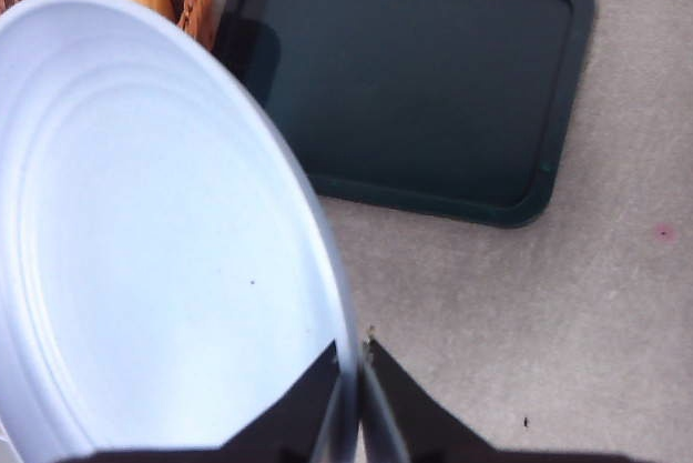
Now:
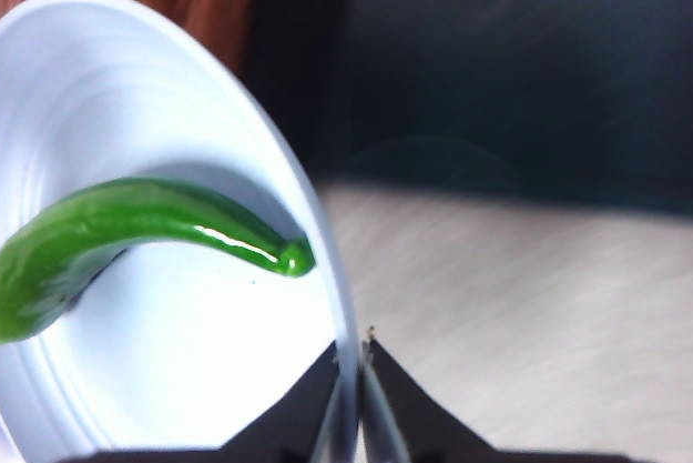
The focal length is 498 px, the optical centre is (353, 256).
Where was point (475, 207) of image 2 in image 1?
[370, 208]
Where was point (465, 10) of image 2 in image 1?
[372, 87]
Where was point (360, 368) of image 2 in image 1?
on the gripper
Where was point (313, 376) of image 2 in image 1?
on the gripper
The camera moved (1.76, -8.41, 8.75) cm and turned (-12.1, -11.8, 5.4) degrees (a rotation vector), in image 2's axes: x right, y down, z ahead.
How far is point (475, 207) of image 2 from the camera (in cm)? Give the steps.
In image 1: (370, 208)
Lens distortion: small
With the camera's turn undone = (370, 208) rotated by (12.1, 11.8, -5.4) degrees = (468, 88)
Disparity in y = 88 - 207 = -119 px
Pixels from centre = 88 - 256 = -168 px
Depth = (focal length × move down - pixels from centre × move ahead) / disparity = (498 × (-8.41) - (-168) × 8.75) / (-119) = (-4188.18 - (-1470)) / (-119) = -2718.18 / (-119) = 22.8 cm
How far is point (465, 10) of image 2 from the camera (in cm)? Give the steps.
In image 1: (372, 87)
Lens distortion: small
With the camera's turn undone = (372, 87) rotated by (12.1, 11.8, -5.4) degrees = (461, -55)
Disparity in y = -55 - 10 = -65 px
Pixels from centre = -55 - 256 = -311 px
Depth = (focal length × move down - pixels from centre × move ahead) / disparity = (498 × (-8.41) - (-311) × 8.75) / (-65) = (-4188.18 - (-2721.25)) / (-65) = -1466.93 / (-65) = 22.6 cm
